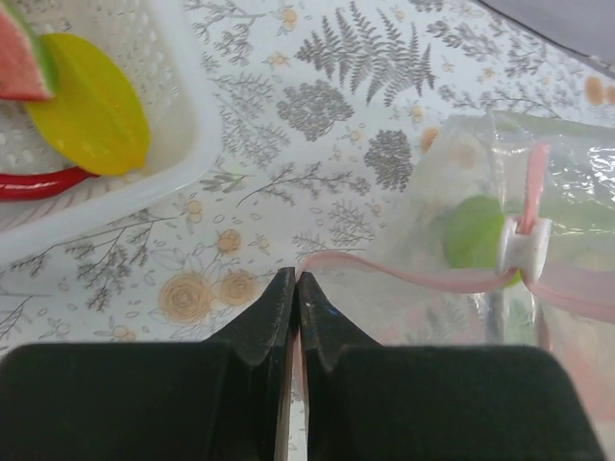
<question>Work out how far left or right the white slotted plastic basket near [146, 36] is from the claw.</question>
<answer>left 8.5cm</answer>
<question>What lateral offset do the fingertips have to make up to be aligned with the watermelon slice?</question>
<answer>left 14.5cm</answer>
<question>Along the tool's pointing axis, how far past the tip is the watermelon slice?</question>
<answer>11.0cm</answer>
<question>Approach-axis distance from fingertips to the white slotted plastic basket, please.</question>
<answer>13.7cm</answer>
